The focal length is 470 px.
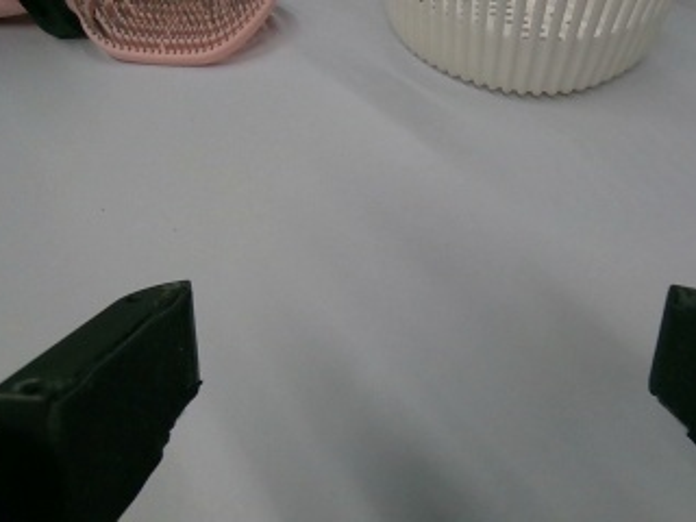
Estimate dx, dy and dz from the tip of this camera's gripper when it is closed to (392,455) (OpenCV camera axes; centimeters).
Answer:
(-0.2, 5.3, 3.2)

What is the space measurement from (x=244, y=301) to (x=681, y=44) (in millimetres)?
261

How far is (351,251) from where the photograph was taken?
7.46 inches

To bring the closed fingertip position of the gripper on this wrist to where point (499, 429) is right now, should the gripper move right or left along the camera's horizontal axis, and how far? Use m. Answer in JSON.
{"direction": "right", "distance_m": 0.031}

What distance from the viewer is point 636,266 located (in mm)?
170

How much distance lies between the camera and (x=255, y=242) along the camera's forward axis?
198 millimetres

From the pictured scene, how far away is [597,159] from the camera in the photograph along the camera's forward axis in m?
0.202

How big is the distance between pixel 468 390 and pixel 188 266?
119 millimetres

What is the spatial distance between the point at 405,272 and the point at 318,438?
0.068 metres

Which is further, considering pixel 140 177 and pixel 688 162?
pixel 140 177

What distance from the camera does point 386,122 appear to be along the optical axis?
9.10 inches

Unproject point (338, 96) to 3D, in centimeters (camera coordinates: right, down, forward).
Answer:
(-0.5, -8.6, 24.7)

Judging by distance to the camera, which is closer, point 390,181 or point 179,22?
point 390,181

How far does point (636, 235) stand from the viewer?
0.177 m

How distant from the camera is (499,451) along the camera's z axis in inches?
5.52

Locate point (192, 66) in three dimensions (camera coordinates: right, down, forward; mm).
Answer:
(-89, -112, 276)

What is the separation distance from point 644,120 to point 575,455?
16.2 cm

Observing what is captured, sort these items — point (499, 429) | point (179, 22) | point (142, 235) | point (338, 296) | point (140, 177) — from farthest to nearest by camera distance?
point (179, 22), point (140, 177), point (142, 235), point (338, 296), point (499, 429)

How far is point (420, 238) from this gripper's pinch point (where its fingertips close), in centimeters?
8.0

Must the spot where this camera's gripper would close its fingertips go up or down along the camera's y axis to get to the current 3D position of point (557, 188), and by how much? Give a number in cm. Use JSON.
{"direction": "up", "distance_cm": 3.7}

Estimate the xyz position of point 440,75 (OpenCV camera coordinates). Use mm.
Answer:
(49, -99, 248)

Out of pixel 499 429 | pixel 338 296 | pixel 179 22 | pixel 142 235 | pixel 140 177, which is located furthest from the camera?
pixel 179 22

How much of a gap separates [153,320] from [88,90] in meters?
0.249

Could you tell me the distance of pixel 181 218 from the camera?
210 millimetres

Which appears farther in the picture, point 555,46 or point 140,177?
point 140,177

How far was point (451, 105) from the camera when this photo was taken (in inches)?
9.16

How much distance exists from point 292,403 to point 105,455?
9.3cm
